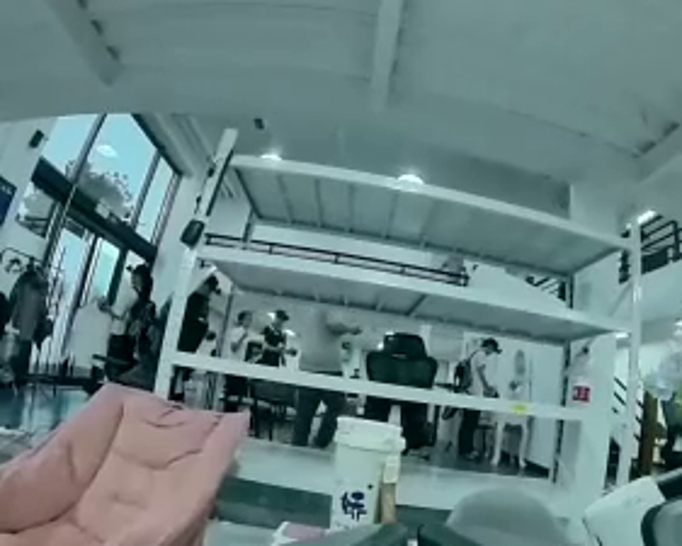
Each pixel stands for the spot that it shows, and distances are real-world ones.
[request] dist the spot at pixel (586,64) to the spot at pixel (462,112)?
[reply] Between the spot at pixel (586,64) and the spot at pixel (462,112), the distance is 83.3 cm.
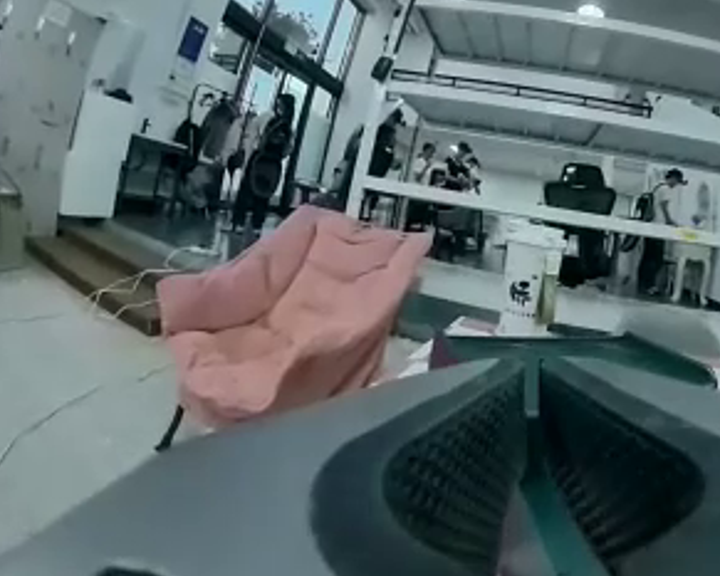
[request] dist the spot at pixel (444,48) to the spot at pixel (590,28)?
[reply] Between the spot at pixel (444,48) and the spot at pixel (590,28), the distance is 93.4 cm.
